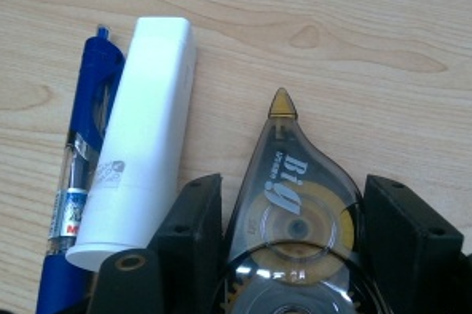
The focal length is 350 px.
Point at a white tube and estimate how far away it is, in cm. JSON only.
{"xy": [133, 192], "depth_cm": 9.0}
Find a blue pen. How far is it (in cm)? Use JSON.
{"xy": [64, 279], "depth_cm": 9.5}
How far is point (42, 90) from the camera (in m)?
0.136
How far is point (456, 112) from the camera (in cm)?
13.0
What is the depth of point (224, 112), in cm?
13.0
